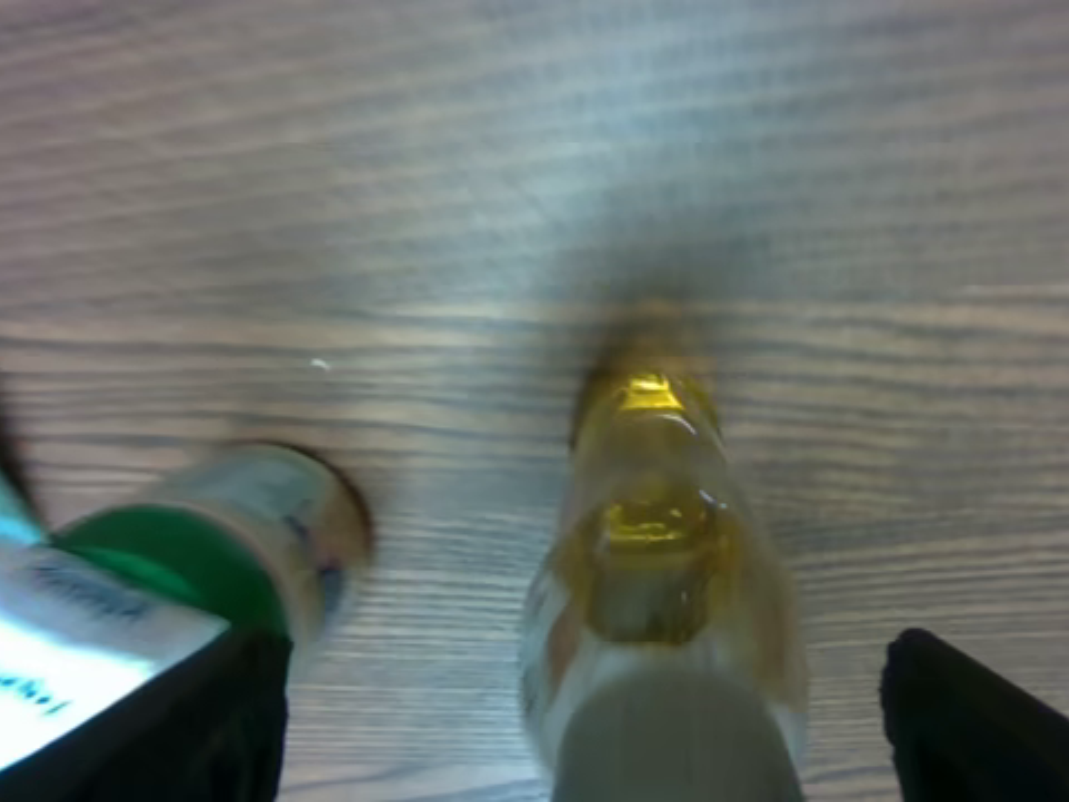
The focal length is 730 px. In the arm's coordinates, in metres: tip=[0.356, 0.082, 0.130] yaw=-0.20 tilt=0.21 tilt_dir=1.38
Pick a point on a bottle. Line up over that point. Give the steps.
Bottle: pixel (241, 538)
Spot straight below the gripper: (607, 422)
Offset right in the picture ≈ -0.089 m
Offset up in the picture ≈ -0.017 m
Picture right, in the arm's axes = (cos(yaw), sin(yaw)) = (cos(-0.20), sin(-0.20)) = (0.980, -0.199)
Picture up, in the arm's axes = (-sin(yaw), cos(yaw)) = (0.199, 0.980)
Move = offset right · picture right + offset up · picture up = -0.089 · (0.980, -0.199) + (-0.017) · (0.199, 0.980) = (-0.091, 0.001) m
New position = tip + move = (0.356, 0.082) + (-0.091, 0.001) = (0.265, 0.083) m
Distance to move = √((-0.091)² + 0.001²) = 0.091 m
Lined up before moving (within 0.02 m)? 0.091 ≥ 0.02, so no
